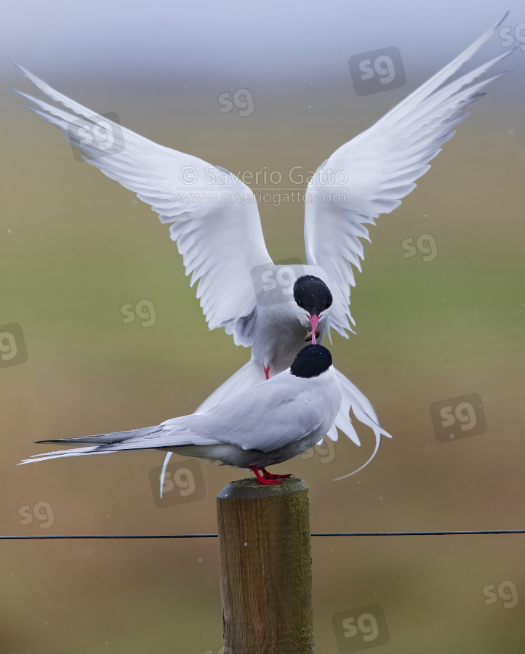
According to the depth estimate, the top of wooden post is 1.26 m from the camera.
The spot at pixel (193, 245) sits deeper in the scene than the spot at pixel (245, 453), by 0.52 m.
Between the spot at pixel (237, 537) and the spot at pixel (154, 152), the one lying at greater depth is the spot at pixel (154, 152).
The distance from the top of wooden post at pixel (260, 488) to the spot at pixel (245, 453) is 0.06 m.
